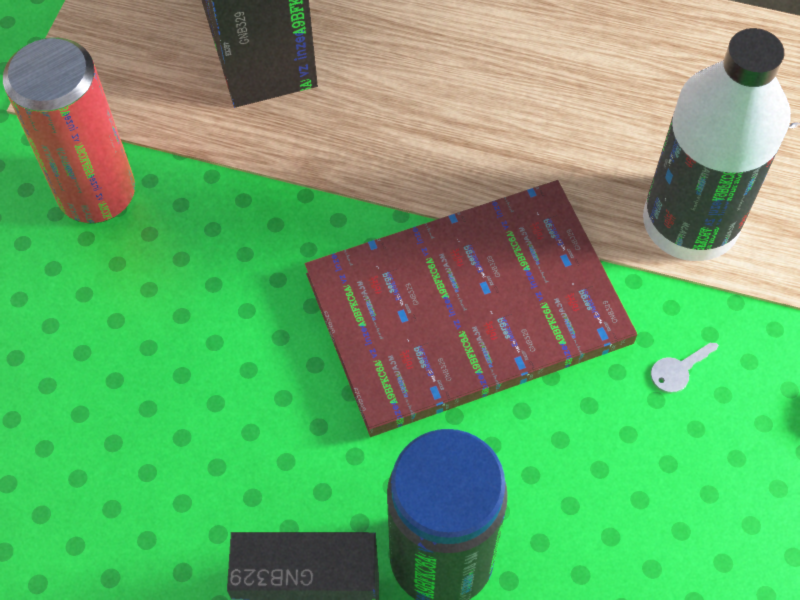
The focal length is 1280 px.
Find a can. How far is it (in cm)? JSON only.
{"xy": [70, 128], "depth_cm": 75.0}
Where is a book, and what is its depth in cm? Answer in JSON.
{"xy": [467, 306], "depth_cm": 79.8}
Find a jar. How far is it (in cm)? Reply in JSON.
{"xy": [445, 515], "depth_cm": 61.5}
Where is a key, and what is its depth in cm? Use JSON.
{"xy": [677, 370], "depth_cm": 79.3}
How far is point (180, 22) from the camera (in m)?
0.922
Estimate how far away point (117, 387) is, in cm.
79.3
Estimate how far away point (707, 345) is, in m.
0.801
